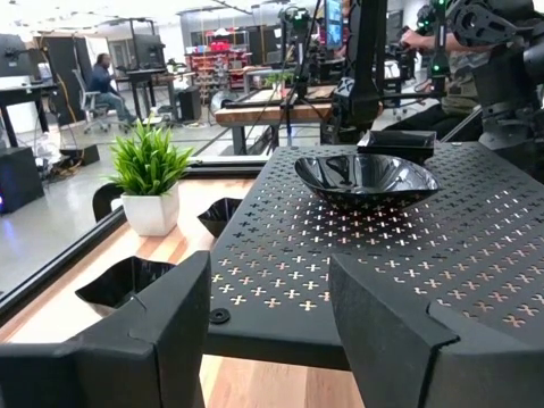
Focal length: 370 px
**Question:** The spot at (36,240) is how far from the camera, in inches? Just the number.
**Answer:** 106.4

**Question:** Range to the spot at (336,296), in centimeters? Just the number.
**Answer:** 10.2

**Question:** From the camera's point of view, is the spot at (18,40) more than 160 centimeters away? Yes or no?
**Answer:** yes

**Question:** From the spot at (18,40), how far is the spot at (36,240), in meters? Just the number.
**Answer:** 2.197

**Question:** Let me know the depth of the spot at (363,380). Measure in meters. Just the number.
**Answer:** 0.085

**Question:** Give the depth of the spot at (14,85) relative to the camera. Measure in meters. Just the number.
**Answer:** 3.469

